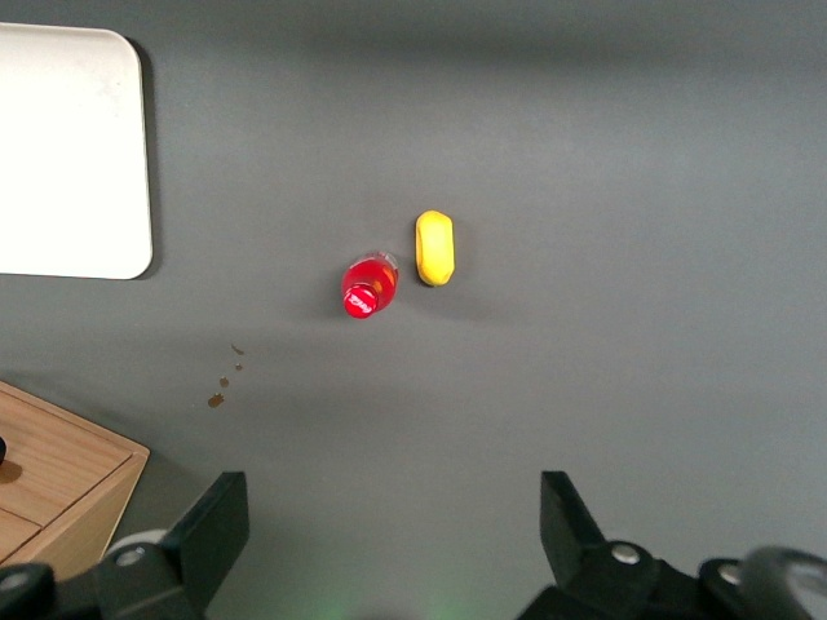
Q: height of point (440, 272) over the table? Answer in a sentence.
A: It's 4.2 centimeters up.
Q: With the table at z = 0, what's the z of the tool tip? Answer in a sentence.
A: I'd estimate 44.8 centimeters.
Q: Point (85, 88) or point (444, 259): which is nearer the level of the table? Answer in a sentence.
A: It's point (85, 88).
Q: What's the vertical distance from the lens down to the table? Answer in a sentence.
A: The camera is at 58.8 centimeters.
